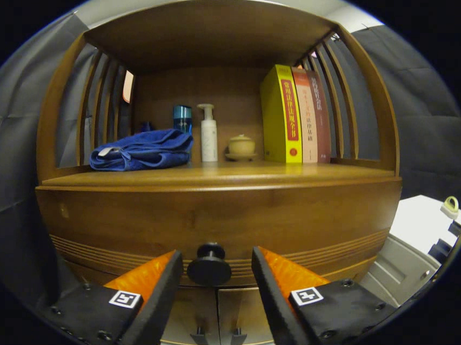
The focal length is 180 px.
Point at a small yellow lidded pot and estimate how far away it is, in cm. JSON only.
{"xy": [241, 146], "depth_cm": 44.4}
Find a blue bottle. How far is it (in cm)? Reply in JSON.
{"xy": [182, 119], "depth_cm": 44.7}
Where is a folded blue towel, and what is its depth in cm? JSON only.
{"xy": [143, 151], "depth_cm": 27.1}
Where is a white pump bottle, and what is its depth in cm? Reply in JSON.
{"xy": [208, 135], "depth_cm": 47.0}
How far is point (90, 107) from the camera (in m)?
0.313
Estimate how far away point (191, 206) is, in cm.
16.3
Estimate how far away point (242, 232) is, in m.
0.165
